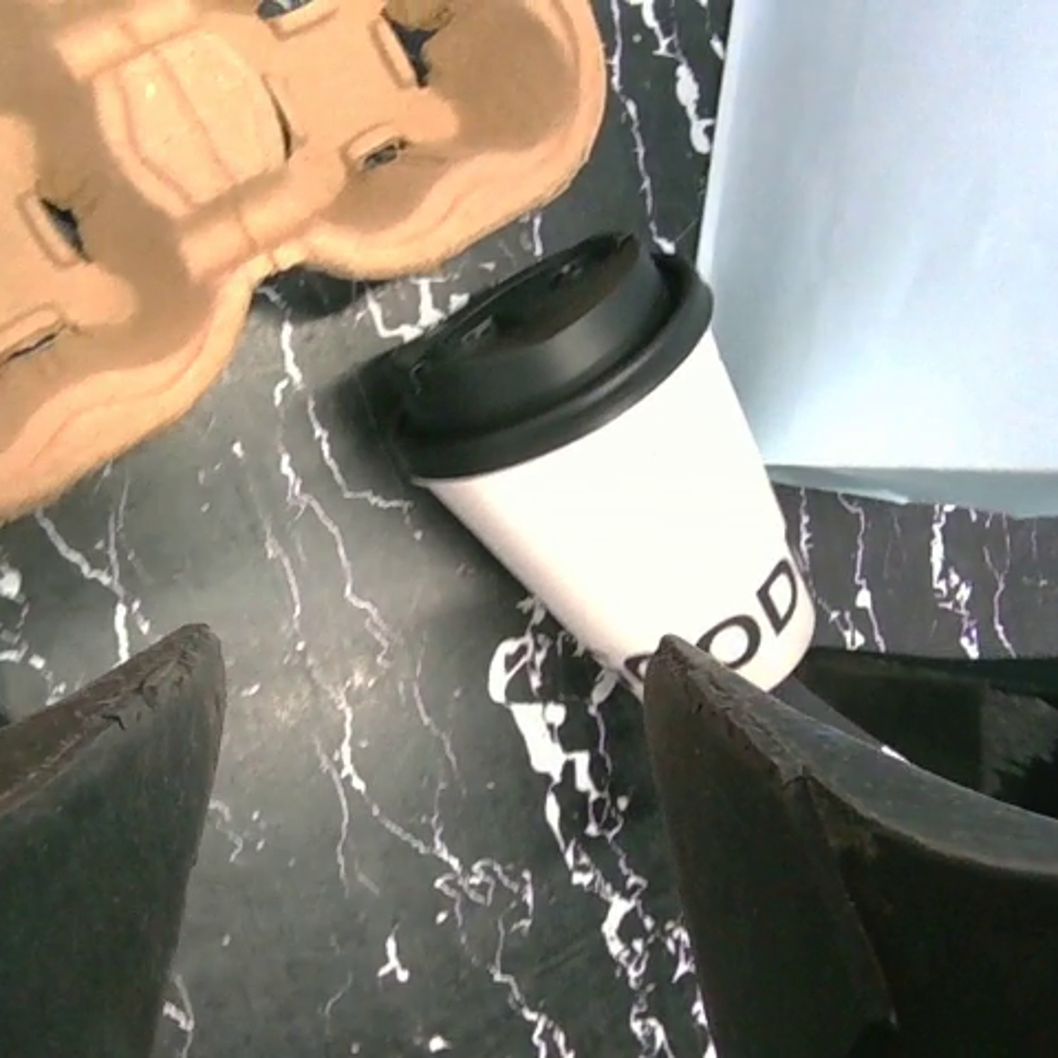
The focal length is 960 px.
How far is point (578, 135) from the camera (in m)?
0.246
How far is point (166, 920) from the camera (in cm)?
11.9
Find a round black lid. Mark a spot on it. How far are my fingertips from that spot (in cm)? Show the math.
Where the fingertips would meet: at (430, 652), depth ≈ 14.9 cm
Round black lid: at (530, 369), depth ≈ 21.9 cm
Ahead = object depth - fingertip depth = 21.9 - 14.9 = 7.0 cm
Right of the fingertips ≈ 2.2 cm
Down from the fingertips ≈ -5.6 cm
Straight-line distance = √(ahead² + right² + down²) = √(7.0² + 2.2² + (-5.6)²) = 9.2 cm
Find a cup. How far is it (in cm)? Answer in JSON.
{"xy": [569, 430], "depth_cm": 21.5}
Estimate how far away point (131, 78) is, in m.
0.202
